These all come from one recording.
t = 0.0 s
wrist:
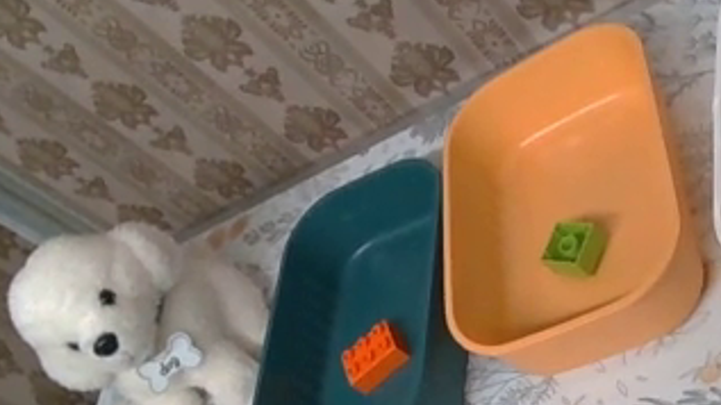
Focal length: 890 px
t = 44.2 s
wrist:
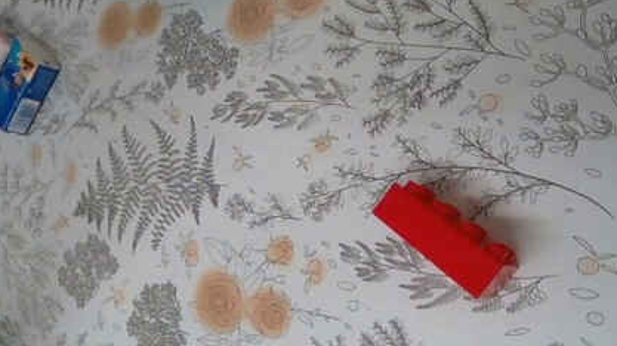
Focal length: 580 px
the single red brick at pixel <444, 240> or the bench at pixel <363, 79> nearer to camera the single red brick
